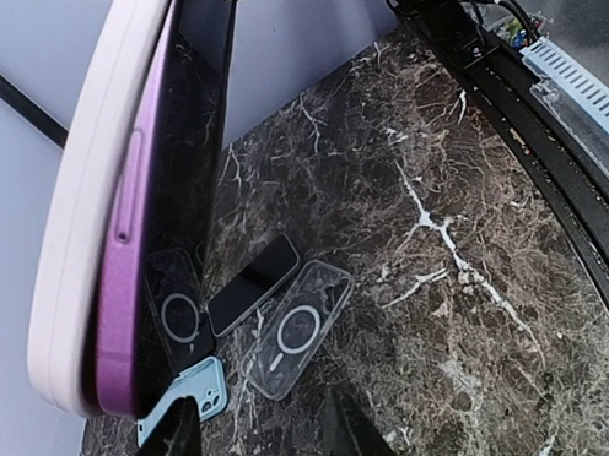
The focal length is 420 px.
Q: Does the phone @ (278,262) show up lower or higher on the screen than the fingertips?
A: higher
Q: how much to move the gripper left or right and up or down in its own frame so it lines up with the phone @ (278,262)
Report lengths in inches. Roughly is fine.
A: right: 1 in, down: 8 in
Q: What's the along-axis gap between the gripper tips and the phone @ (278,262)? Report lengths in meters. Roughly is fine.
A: roughly 0.36 m
